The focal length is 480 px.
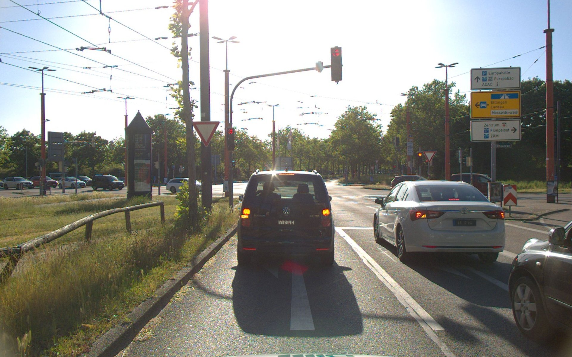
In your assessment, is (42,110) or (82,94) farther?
(42,110)

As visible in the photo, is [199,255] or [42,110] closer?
[199,255]

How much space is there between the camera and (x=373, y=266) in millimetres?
8255

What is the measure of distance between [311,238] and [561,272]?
4.11 metres

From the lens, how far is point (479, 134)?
73.6ft

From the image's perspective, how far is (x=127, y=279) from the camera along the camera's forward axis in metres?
5.87

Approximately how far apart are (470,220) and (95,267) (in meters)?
6.01

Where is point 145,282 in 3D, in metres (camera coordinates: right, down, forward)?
(-1.90, 1.34, 6.30)

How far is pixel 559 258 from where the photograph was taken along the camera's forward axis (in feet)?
14.3

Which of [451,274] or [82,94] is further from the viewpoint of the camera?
[82,94]

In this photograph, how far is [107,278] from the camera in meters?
5.61

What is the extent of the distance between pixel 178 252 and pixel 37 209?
45.5 feet

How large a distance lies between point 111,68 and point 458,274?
61.6ft

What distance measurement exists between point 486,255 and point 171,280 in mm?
5802

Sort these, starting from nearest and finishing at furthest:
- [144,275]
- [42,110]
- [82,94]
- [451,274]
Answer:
[144,275] < [451,274] < [82,94] < [42,110]

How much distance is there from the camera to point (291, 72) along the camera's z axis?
17530 millimetres

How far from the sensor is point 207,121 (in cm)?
1447

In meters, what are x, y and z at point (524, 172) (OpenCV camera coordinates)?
(33.31, -0.47, 68.45)

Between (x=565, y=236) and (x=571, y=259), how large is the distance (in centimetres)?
23

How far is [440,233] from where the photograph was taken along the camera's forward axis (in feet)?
26.6

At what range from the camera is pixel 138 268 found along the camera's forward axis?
712 centimetres

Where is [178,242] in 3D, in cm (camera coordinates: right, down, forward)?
(-226, 128, 964)

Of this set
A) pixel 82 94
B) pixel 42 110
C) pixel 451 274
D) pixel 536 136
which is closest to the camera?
pixel 451 274
